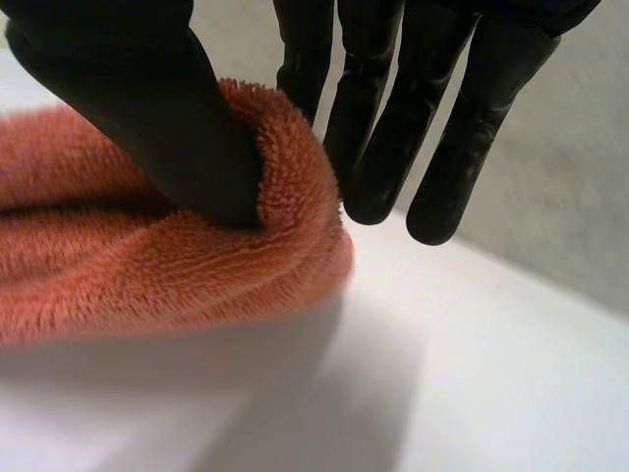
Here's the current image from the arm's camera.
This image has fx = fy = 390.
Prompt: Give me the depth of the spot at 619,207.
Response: 50.9 cm.

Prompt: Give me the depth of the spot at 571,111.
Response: 50.6 cm.

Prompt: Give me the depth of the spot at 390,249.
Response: 46.0 cm.

